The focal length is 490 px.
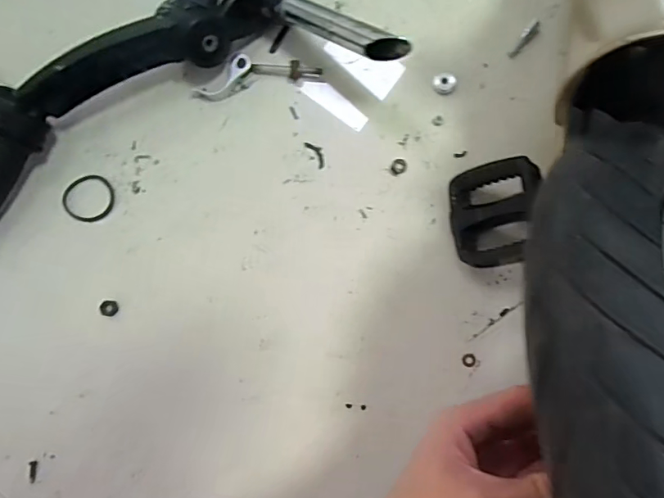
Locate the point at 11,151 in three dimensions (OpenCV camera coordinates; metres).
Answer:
(-0.265, -0.081, 0.429)

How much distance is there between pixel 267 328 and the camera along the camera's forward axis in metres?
0.411

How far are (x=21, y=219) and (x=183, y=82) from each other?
0.600ft

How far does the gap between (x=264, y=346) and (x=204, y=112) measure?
0.687 ft

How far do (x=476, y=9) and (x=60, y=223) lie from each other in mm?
404

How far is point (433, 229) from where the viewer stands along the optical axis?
1.311 ft

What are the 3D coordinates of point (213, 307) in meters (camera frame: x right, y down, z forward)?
(-0.098, 0.048, 0.418)

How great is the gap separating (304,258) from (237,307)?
0.070 metres

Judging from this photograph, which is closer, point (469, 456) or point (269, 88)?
point (469, 456)

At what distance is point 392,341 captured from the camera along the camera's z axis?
1.304ft

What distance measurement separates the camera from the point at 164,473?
412 mm

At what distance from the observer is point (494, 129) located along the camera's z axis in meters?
0.397

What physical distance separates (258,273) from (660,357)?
32.2 cm

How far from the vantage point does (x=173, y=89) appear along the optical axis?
1.447ft

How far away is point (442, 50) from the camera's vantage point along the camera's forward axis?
410mm

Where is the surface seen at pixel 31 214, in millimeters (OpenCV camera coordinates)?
(-257, -31, 444)

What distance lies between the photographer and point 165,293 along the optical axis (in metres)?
0.426

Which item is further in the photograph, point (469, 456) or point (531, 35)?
point (531, 35)

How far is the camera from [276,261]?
1.361 ft

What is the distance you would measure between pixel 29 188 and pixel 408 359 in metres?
0.360

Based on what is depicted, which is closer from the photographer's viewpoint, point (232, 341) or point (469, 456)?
point (469, 456)
